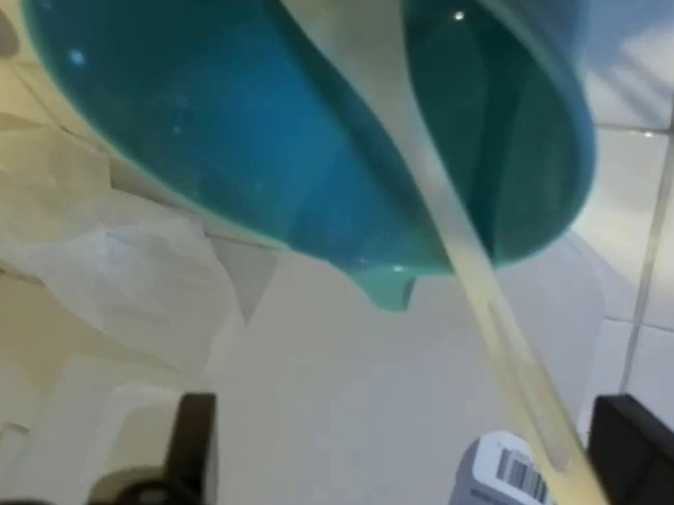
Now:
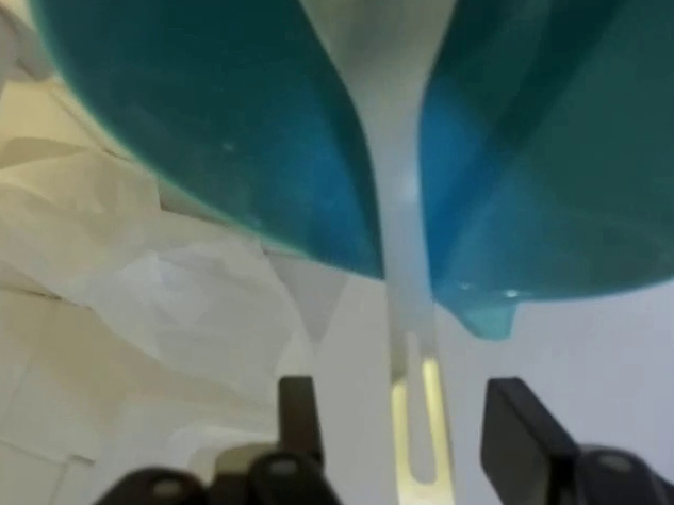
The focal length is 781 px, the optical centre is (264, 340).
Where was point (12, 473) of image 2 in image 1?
out of view
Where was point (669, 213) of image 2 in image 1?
[521, 206]
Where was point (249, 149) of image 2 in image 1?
[195, 133]
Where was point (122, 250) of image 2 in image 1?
[72, 223]
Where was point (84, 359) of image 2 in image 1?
[25, 332]
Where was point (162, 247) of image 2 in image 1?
[110, 223]
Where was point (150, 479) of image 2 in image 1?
on the gripper
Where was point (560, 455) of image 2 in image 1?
on the gripper
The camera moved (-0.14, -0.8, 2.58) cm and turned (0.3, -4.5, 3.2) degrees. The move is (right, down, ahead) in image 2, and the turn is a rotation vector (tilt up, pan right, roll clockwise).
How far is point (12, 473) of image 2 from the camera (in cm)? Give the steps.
Match in image 1: out of view, so can't triangulate
Estimated depth ≈ 55.4 cm
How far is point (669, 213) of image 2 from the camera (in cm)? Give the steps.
Match in image 1: (521, 206)
Lens distortion: small
With the camera's turn undone = (521, 206) rotated by (-0.3, 4.5, -3.2) degrees = (583, 190)
Shift in x = 583 − 669 = -86 px
Pixels from centre = 583 − 264 = 319 px
Depth = (focal length × move right − pixels from centre × move ahead) / shift = (781 × (-0.14) − 319 × 2.58) / (-86) = (-109.34 − 823.02) / (-86) = -932.36 / (-86) = 10.8 cm
